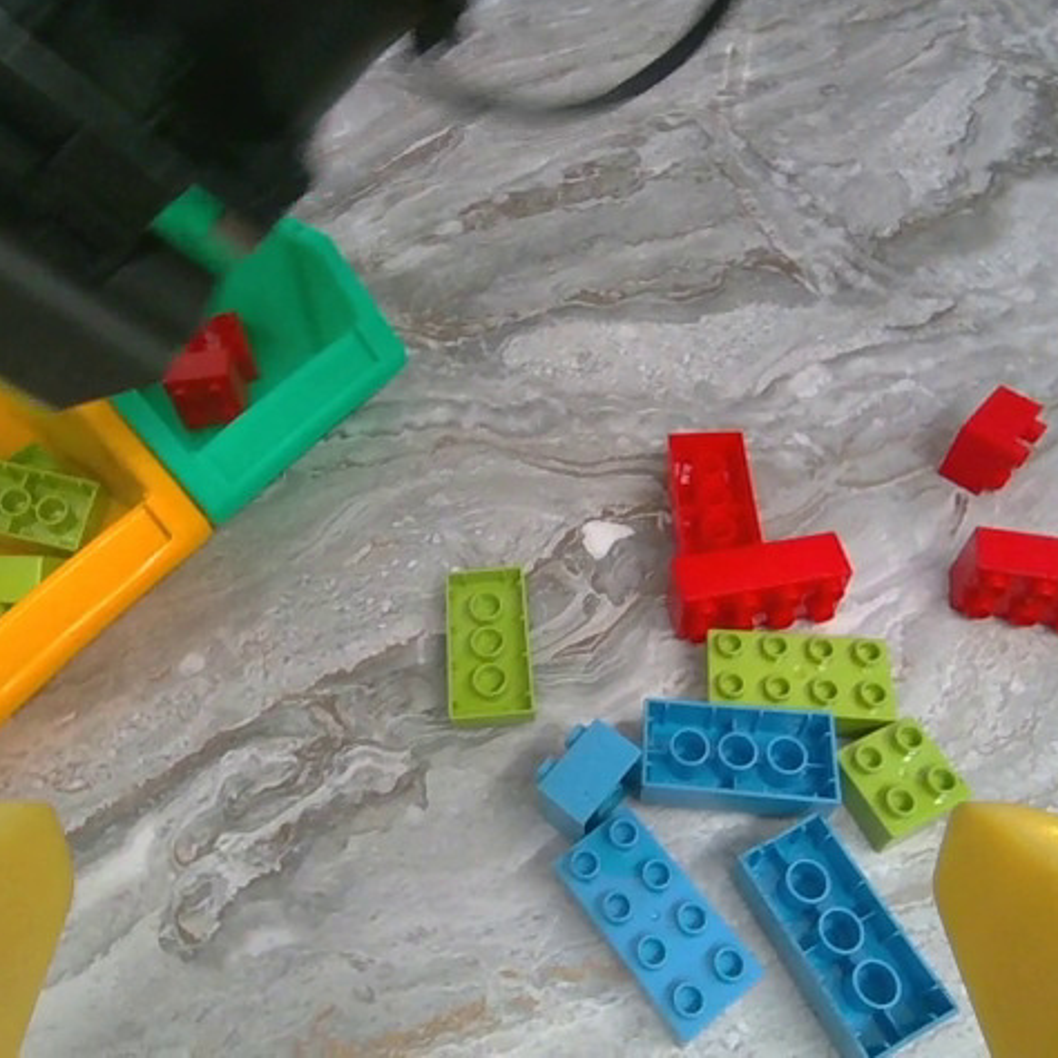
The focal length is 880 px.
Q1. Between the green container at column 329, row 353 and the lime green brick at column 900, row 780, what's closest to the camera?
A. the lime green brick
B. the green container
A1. A

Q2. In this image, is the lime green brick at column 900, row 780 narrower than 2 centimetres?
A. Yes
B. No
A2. B

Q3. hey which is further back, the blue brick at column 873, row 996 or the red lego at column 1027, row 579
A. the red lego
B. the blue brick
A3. A

